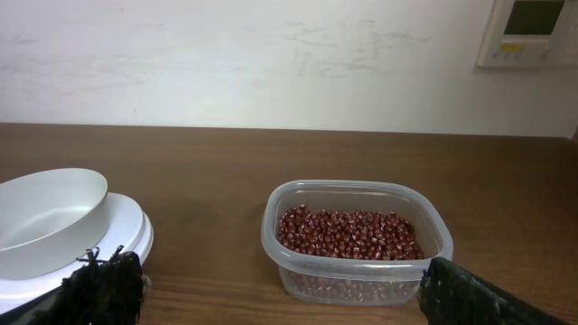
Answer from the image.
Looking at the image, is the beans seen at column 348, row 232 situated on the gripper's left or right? Right.
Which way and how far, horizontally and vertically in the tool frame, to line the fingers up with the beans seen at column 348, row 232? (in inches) Right: 2.3 inches, down: 4.2 inches.
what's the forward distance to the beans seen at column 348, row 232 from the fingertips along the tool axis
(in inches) 6.1 inches.
